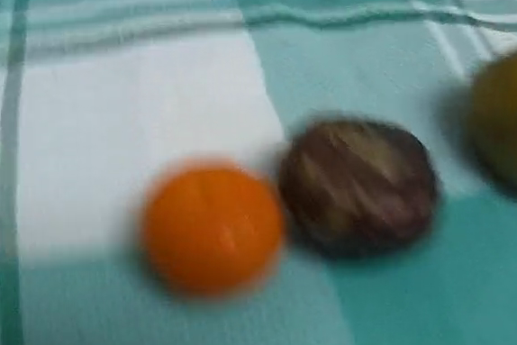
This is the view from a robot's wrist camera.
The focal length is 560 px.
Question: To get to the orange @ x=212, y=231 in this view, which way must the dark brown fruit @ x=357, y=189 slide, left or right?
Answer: left

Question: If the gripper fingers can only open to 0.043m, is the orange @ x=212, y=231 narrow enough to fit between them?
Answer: yes

